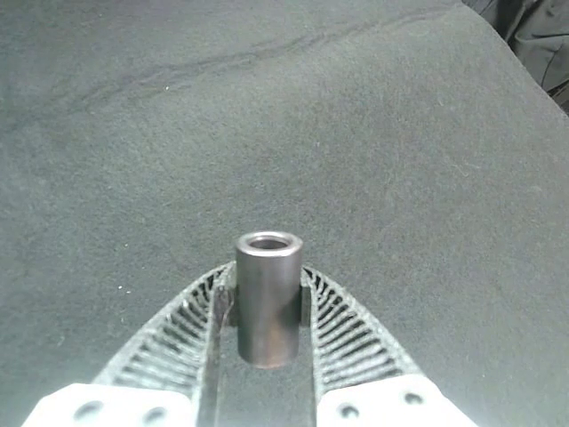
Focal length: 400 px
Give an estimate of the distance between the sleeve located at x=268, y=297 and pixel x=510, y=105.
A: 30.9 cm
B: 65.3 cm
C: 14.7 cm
A: 30.9 cm

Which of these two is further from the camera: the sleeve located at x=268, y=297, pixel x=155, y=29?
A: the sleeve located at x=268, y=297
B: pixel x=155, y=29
B: pixel x=155, y=29

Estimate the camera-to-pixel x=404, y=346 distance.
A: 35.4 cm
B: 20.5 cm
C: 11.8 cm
B: 20.5 cm

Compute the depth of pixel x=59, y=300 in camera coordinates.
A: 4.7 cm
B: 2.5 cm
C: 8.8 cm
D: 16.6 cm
D: 16.6 cm

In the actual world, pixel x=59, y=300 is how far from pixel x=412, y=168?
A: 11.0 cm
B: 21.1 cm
B: 21.1 cm

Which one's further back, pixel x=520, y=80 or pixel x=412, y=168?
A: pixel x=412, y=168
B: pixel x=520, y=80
B: pixel x=520, y=80

